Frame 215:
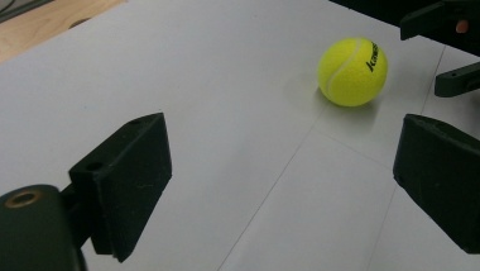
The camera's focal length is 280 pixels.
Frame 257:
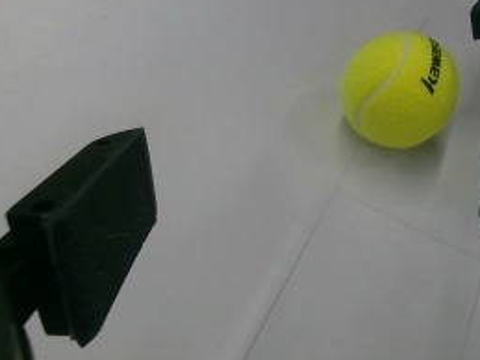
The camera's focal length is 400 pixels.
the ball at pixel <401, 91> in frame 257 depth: 21 cm
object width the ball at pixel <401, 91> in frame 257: 6 cm
